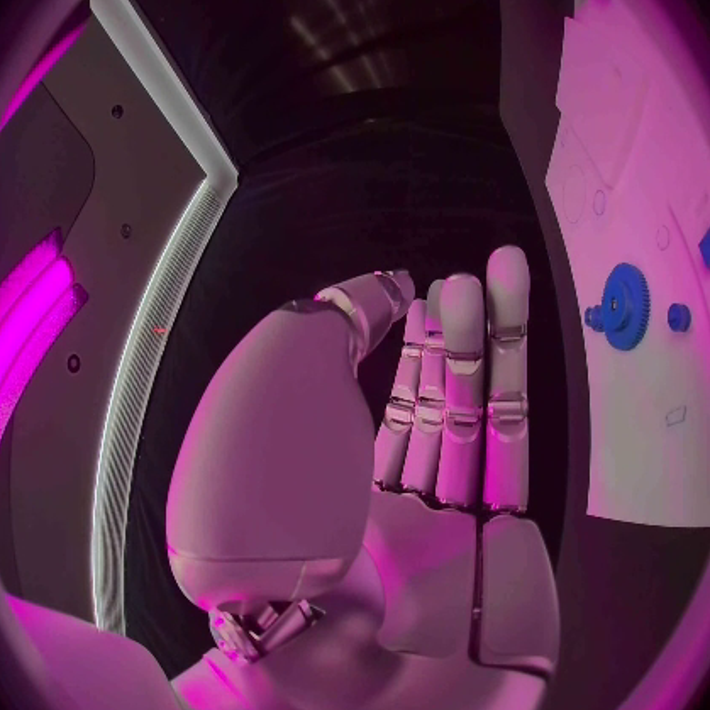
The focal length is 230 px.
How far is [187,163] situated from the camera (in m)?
1.392

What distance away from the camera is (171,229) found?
4.657ft

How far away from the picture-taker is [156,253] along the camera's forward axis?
1.334m

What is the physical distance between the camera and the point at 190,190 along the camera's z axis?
58.65 inches

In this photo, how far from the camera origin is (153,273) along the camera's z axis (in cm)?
133.2
